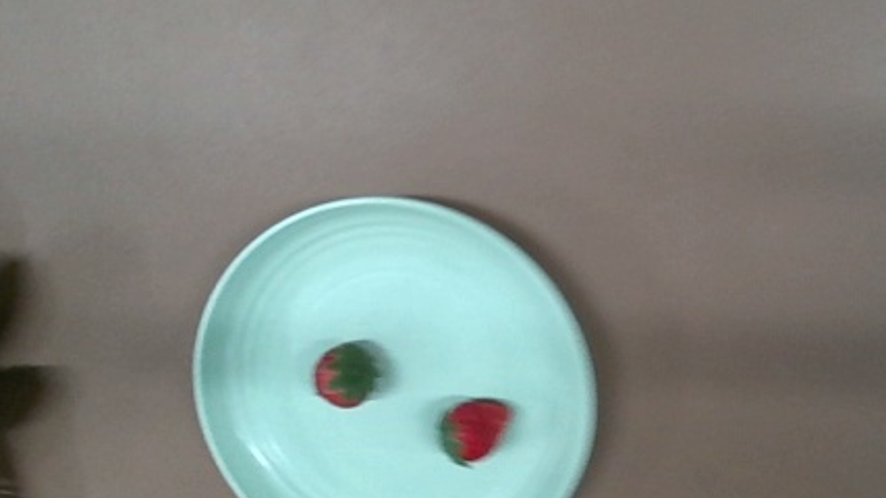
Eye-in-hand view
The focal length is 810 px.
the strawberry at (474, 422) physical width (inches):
1.4
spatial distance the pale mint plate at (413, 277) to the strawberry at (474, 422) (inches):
3.0
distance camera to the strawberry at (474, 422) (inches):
15.4
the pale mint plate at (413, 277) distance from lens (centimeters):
39.3
